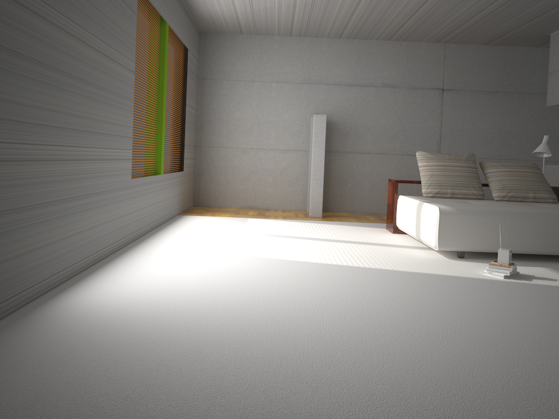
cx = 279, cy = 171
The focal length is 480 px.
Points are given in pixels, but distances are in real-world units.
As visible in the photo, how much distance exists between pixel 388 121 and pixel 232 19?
3286mm

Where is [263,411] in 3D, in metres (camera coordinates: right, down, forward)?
(-0.06, 0.89, 1.79)

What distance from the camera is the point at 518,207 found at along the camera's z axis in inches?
207

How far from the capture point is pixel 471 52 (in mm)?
8745

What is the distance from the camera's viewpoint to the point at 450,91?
8.76 metres

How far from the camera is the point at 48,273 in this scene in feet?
10.3

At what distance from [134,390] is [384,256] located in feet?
11.0

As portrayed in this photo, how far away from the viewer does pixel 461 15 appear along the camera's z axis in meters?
7.05

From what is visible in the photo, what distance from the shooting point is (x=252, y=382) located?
202 cm

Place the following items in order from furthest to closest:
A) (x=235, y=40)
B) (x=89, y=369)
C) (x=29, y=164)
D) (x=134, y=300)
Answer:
(x=235, y=40), (x=134, y=300), (x=29, y=164), (x=89, y=369)

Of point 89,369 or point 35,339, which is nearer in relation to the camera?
point 89,369

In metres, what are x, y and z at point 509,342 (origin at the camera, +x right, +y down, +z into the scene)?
(1.24, 0.93, 2.60)

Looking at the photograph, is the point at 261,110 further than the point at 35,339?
Yes

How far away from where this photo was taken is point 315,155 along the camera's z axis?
25.7 ft

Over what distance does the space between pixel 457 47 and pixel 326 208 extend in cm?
377

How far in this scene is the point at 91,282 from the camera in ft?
11.2

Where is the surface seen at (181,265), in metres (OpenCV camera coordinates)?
(-0.83, 0.80, 4.08)

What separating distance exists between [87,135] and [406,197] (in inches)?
152

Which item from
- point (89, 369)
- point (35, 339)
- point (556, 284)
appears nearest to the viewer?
point (89, 369)

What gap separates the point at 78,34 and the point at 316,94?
571cm

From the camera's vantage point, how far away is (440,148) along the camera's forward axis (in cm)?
879

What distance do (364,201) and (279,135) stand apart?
1952 mm

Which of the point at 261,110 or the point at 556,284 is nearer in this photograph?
the point at 556,284
